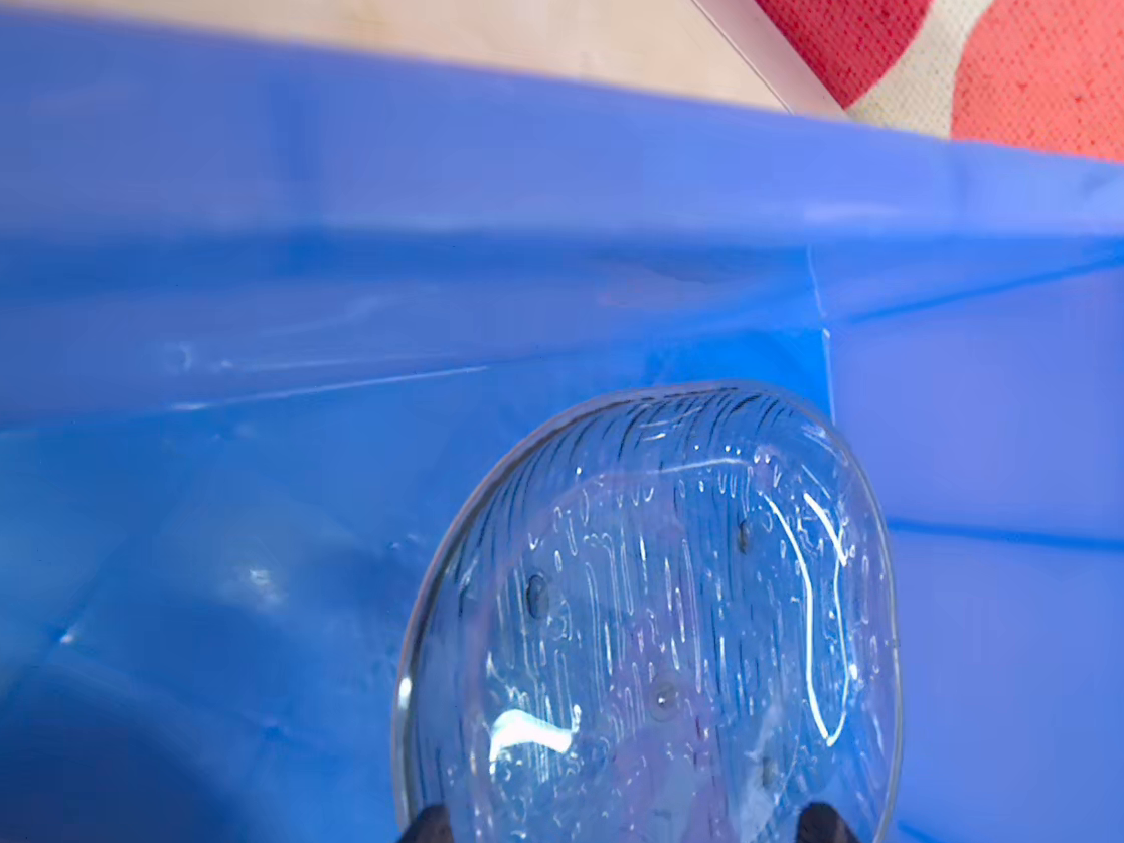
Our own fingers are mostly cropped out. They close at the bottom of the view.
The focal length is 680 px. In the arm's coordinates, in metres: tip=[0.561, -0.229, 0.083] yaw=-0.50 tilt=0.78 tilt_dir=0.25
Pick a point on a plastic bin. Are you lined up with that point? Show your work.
Plastic bin: at (163, 426)
Spot straight below the gripper: (461, 719)
Gap right in the image ≈ -0.052 m
Gap up in the image ≈ 0.055 m
Image right, in the arm's axes = (cos(yaw), sin(yaw)) = (cos(-0.50), sin(-0.50)) = (0.878, -0.479)
Image up, in the arm's axes = (-sin(yaw), cos(yaw)) = (0.479, 0.878)
Move = gap right × image right + gap up × image up = -0.052 × (0.878, -0.479) + 0.055 × (0.479, 0.878) = (-0.019, 0.073) m
Target = tip + move = (0.561, -0.229) + (-0.019, 0.073) = (0.542, -0.156) m
Length of the move = √((-0.019)² + 0.073²) = 0.075 m
Lined up (within 0.02 m)? 0.075 ≥ 0.02, so no
